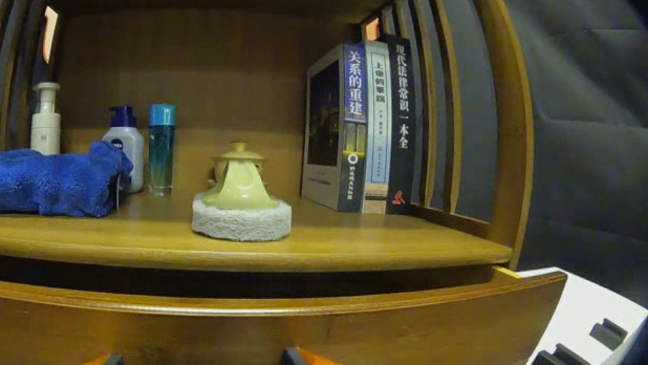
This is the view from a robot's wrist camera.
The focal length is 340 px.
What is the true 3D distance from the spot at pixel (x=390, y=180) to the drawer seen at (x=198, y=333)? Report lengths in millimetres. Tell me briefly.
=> Around 358 millimetres, point to point.
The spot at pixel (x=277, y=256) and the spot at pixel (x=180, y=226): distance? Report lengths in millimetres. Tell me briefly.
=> 104 millimetres
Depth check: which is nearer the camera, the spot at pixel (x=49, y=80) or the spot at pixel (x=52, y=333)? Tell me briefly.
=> The spot at pixel (x=52, y=333) is the nearer one.
